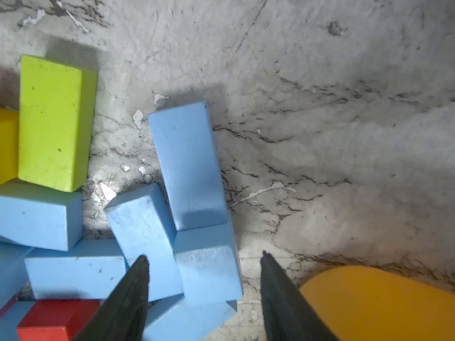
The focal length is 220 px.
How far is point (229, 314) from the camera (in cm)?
13.0
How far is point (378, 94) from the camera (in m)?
0.112
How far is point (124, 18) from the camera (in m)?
0.111
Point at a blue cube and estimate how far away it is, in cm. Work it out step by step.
Position in the image: (81, 273)
Opposite edges: (75, 245), (77, 299)
Size in the image = √((77 - 75)² + (299 - 245)²) = 54 px
True size ≈ 3.1 cm
Depth = focal length × true size / size in the image = 220 × 3.1 / 54 = 12.6 cm
